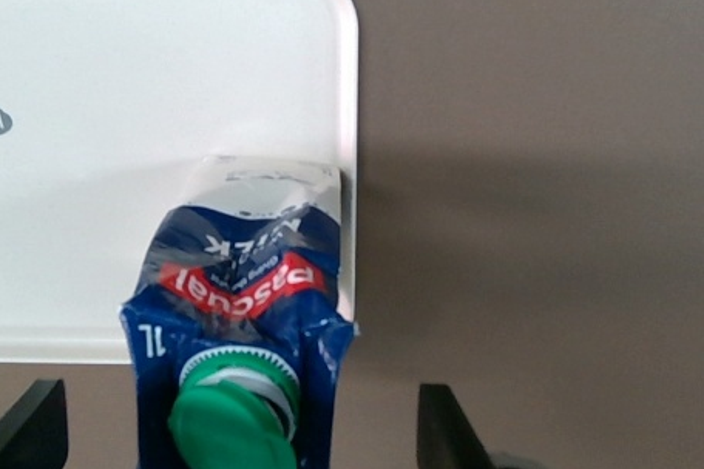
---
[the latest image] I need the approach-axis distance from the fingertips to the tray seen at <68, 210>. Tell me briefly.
18cm forward.
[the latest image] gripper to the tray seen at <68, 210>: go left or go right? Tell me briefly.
Left, I think.
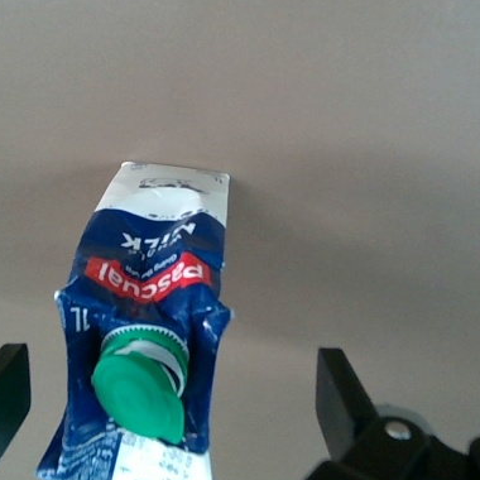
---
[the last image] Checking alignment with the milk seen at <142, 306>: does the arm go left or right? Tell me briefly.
Left!
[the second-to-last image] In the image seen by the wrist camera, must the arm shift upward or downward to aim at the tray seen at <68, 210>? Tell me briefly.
Shift up.
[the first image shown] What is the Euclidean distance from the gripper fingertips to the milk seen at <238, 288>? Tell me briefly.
The milk seen at <238, 288> is 3cm away.
